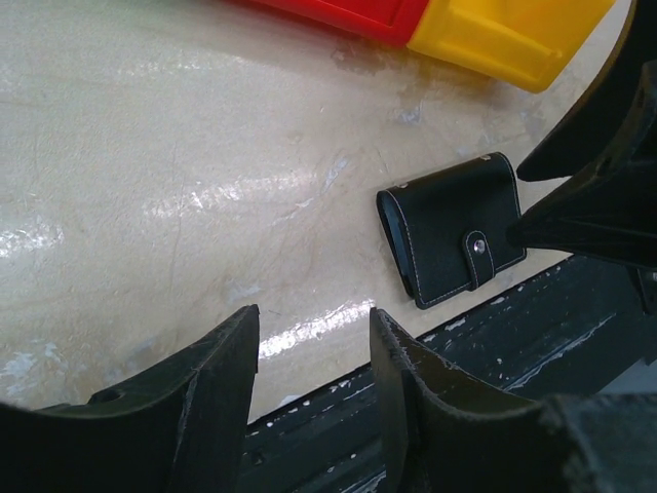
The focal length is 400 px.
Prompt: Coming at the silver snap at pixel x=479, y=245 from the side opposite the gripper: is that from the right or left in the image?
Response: right

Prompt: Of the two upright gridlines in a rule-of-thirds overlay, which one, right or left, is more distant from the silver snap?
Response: left

